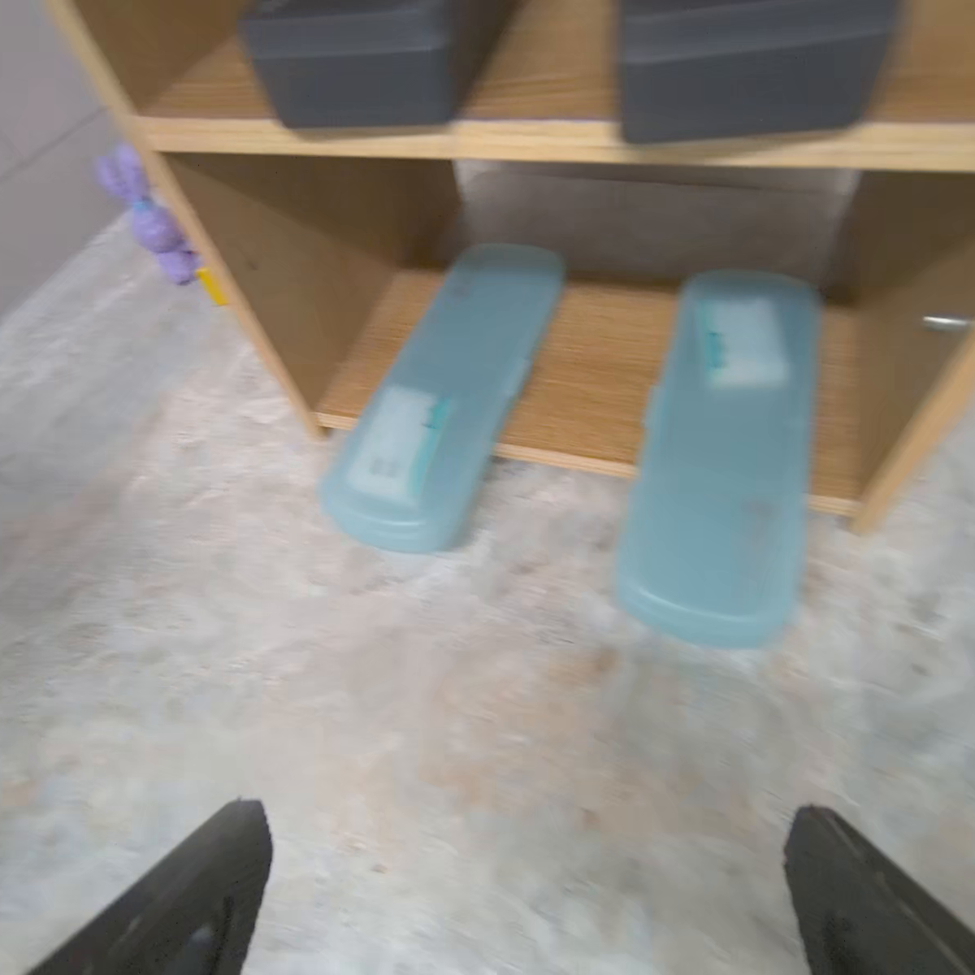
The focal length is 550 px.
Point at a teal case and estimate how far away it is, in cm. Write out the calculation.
Location: (708, 574)
Edges: (644, 439), (808, 473)
Size in pixels = √((808 − 644)² + (473 − 439)²) = 167 px
True size ≈ 7.7 cm
Depth = focal length × true size / size in pixels = 550 × 7.7 / 167 = 25.4 cm
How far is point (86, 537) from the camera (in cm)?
34.6
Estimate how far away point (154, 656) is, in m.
0.295
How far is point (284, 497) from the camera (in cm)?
34.2
